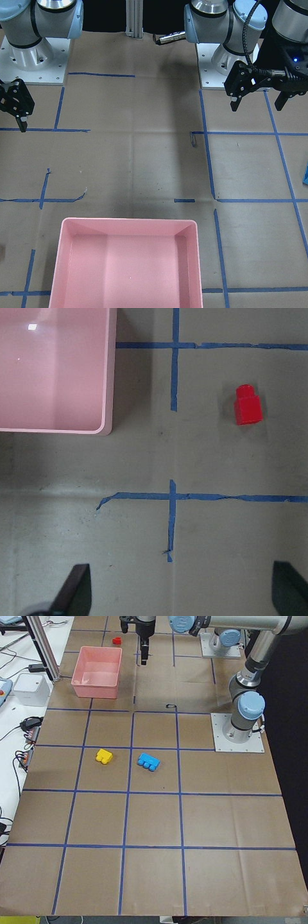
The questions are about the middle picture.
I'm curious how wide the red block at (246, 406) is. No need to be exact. 37 mm
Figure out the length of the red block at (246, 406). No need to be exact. 63 mm
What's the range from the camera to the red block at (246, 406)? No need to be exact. 436 mm
